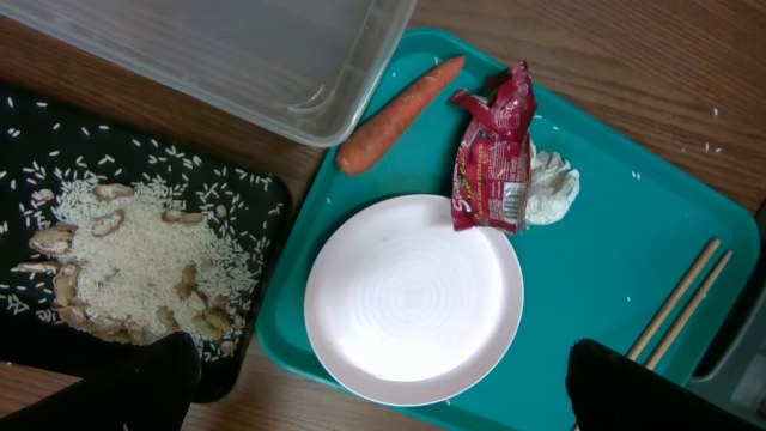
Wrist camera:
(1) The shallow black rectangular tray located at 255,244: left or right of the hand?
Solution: left
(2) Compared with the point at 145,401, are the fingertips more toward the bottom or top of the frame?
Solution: top
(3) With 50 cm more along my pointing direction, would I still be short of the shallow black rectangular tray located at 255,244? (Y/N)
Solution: N
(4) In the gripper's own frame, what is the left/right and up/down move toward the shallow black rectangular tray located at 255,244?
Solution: left by 10.5 cm and down by 8.9 cm
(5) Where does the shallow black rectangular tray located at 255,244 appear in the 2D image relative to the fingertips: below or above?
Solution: above
